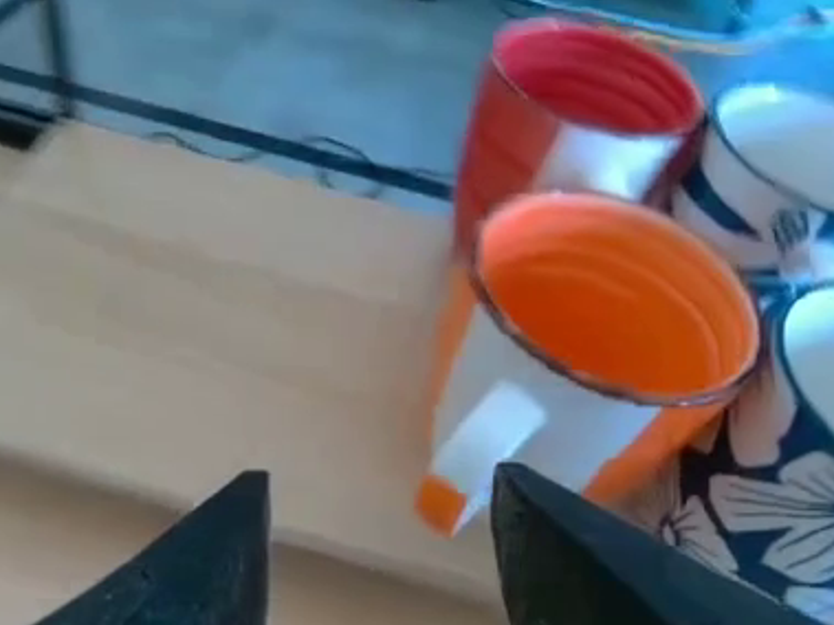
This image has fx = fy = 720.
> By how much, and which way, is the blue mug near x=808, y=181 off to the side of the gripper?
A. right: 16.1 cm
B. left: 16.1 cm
A
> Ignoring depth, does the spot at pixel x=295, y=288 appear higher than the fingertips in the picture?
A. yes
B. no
A
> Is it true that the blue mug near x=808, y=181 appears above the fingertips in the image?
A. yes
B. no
A
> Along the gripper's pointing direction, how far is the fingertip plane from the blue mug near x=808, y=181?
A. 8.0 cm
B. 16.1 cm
B
